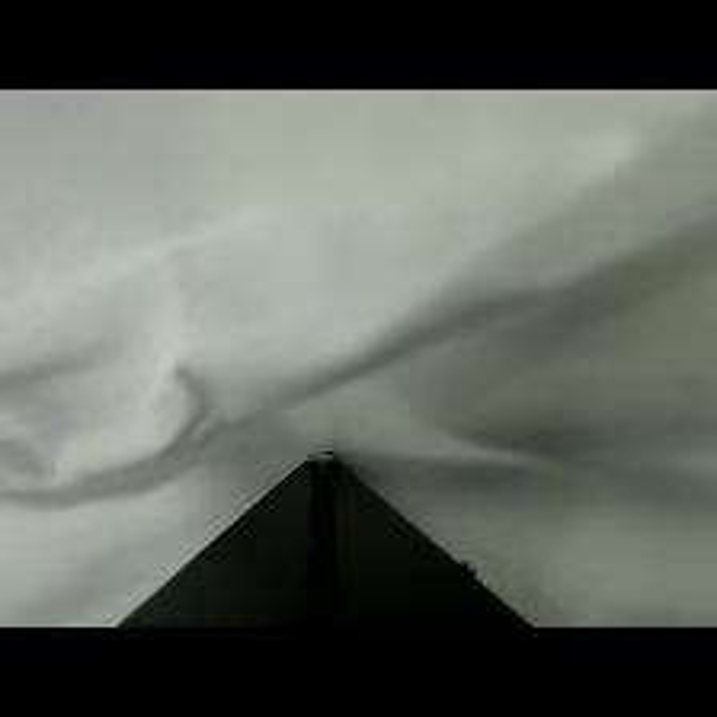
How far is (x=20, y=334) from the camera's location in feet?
0.507

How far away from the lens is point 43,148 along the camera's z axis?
0.151 m

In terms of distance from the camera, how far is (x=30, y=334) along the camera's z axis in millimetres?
155

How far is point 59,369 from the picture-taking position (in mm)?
159

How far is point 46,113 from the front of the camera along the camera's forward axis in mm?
149

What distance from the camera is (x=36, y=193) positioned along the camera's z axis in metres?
0.152

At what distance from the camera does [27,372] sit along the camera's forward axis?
0.157 metres

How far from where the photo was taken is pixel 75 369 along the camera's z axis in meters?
0.160

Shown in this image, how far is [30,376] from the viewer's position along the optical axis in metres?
0.158
